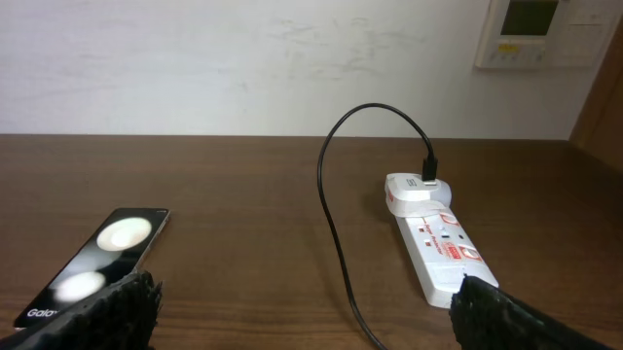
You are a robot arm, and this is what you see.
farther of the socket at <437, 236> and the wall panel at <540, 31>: wall panel
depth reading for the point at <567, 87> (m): 0.581
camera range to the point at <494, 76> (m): 0.568
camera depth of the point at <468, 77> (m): 0.569
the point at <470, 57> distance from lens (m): 0.552
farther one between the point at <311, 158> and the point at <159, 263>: point at <311, 158>
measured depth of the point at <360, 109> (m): 0.586
